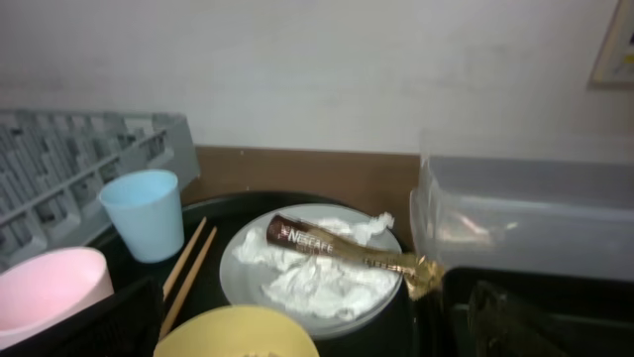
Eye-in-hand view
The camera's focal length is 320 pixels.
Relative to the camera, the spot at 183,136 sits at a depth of 51.7 cm.
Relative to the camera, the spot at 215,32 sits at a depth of 56.8 cm.
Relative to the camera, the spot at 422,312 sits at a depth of 28.4 cm.
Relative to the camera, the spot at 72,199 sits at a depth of 33.0 cm.
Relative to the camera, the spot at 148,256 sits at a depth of 34.3 cm.
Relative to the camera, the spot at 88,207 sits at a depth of 35.4 cm.
